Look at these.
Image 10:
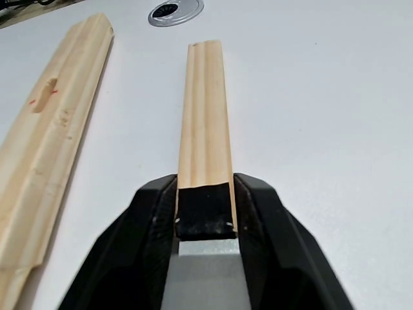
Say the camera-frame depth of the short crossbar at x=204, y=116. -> About 11.7 cm.
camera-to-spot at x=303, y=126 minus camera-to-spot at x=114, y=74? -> About -6.0 cm.
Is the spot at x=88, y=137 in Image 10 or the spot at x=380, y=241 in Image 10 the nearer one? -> The spot at x=380, y=241 in Image 10.
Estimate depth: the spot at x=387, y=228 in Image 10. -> About 9.2 cm.
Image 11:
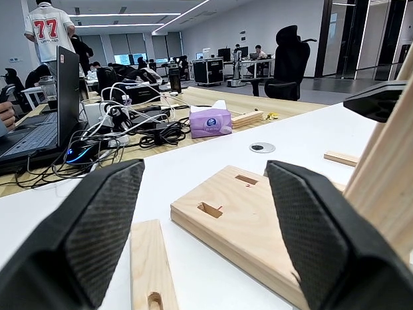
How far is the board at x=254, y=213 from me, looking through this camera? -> About 23.4 cm.
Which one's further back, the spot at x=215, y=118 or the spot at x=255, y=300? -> The spot at x=215, y=118.
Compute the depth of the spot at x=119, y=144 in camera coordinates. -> About 51.6 cm.
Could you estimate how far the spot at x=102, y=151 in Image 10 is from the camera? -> About 14.1 cm.
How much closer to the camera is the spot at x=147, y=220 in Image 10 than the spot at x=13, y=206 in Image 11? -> 26.8 cm.
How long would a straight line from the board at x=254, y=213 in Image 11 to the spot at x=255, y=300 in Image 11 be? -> About 8.5 cm.
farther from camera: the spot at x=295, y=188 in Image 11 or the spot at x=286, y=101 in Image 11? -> The spot at x=286, y=101 in Image 11.
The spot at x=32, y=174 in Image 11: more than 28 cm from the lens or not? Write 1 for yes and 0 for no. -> 1
